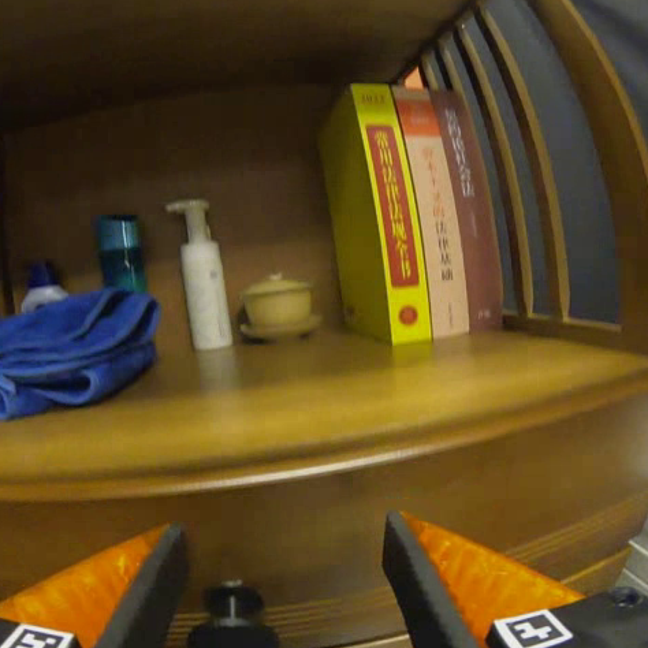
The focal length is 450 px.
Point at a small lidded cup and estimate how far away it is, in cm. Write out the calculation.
Pixel: (276, 304)
Opposite edges: (239, 315), (311, 301)
Span in the image = sqrt((311 - 239)^2 + (315 - 301)^2) = 73 px
Actual span: about 8.6 cm
Depth = focal length * actual span / span in the image = 450 * 8.6 / 73 = 53.0 cm
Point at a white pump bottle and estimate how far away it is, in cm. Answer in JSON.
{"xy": [205, 278], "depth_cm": 52.4}
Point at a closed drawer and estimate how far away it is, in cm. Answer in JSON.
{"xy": [293, 527], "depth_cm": 17.7}
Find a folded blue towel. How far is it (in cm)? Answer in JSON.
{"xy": [44, 357], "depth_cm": 30.5}
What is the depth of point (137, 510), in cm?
17.0
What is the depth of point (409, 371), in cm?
30.0
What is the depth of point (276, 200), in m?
0.554
